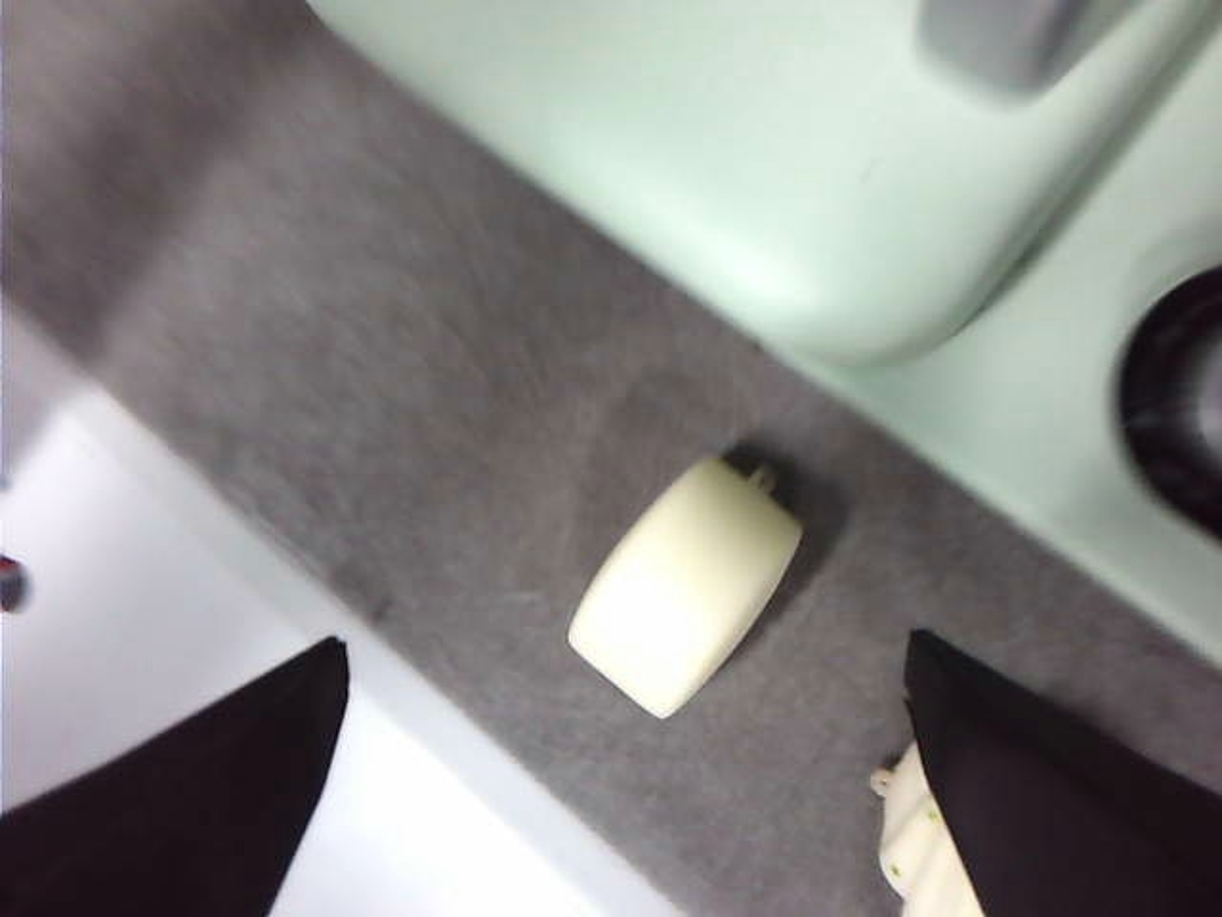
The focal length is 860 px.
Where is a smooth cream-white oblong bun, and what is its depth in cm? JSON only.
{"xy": [686, 583], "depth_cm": 20.2}
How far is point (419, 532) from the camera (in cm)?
26.6
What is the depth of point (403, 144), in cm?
26.7
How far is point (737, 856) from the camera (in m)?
0.24
